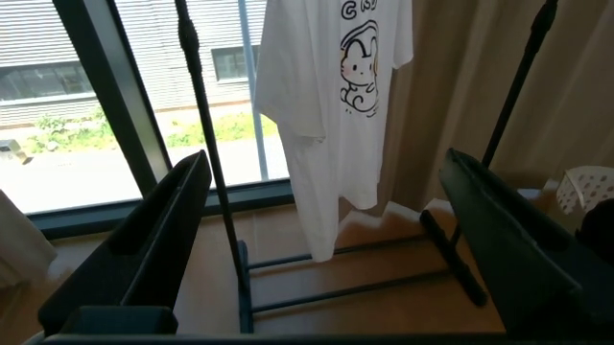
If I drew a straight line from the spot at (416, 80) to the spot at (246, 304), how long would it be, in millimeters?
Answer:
903 mm
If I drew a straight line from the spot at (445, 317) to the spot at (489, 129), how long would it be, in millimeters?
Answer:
645 mm
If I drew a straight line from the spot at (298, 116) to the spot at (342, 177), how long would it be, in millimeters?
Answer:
355 mm
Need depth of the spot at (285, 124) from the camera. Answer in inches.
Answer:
19.7 in
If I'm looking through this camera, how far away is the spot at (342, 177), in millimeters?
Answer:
810 mm
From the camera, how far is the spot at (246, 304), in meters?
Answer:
1.050 m
